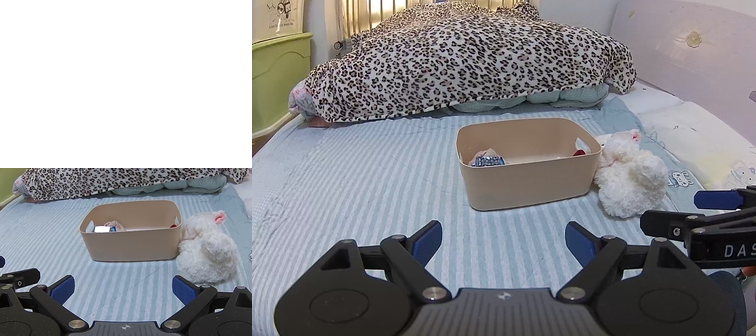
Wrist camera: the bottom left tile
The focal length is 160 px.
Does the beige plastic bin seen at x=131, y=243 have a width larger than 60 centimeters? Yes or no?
No.
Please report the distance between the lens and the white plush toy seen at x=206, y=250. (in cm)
33.3 centimeters.
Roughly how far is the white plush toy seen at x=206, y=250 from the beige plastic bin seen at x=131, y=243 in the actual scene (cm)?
19.7 centimeters.
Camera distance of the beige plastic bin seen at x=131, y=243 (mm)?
433 millimeters.
